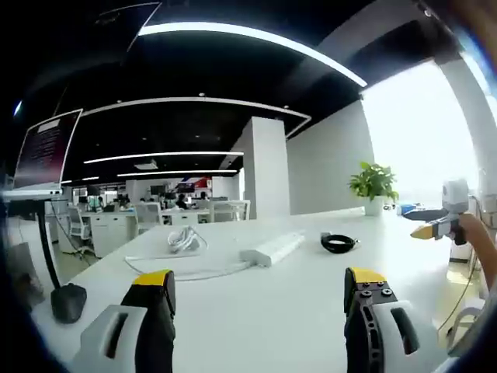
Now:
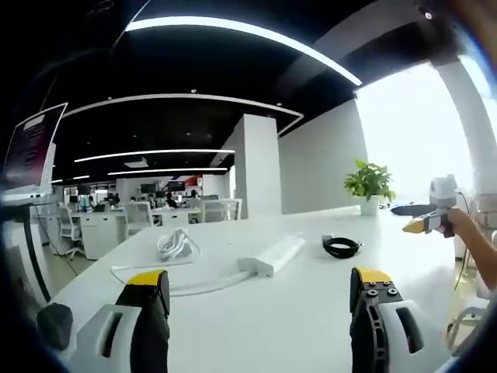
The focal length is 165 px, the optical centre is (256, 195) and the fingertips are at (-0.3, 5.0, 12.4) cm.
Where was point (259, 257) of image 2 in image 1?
[259, 249]
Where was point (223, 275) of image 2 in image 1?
[226, 264]
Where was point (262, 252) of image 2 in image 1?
[261, 245]
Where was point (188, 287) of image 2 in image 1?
[194, 274]
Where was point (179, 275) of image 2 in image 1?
[187, 264]
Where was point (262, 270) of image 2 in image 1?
[261, 261]
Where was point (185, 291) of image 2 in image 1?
[191, 276]
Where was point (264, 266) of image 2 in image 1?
[263, 257]
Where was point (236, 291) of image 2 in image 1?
[237, 279]
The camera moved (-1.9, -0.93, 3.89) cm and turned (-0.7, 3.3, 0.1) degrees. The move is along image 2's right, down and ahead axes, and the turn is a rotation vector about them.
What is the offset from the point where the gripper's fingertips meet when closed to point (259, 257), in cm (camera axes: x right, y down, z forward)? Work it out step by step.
Match in image 1: (259, 249)
Lens distortion: too large to triangulate
Depth by eye: about 32.1 cm
Right of the camera: about 0.8 cm
Down from the camera: about 12.7 cm
Offset = (right, down, depth) - fingertips = (0.8, 12.7, 32.1) - (-0.3, 5.0, 12.4) = (1.1, 7.7, 19.7) cm
Between the fingers? no
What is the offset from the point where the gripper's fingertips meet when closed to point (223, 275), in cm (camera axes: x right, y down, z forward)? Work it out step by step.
Match in image 1: (226, 264)
Lens distortion: too large to triangulate
Depth by eye: about 29.7 cm
Right of the camera: about -6.6 cm
Down from the camera: about 16.0 cm
Offset = (right, down, depth) - fingertips = (-6.6, 16.0, 29.7) - (-0.3, 5.0, 12.4) = (-6.3, 11.0, 17.3) cm
Between the fingers? no
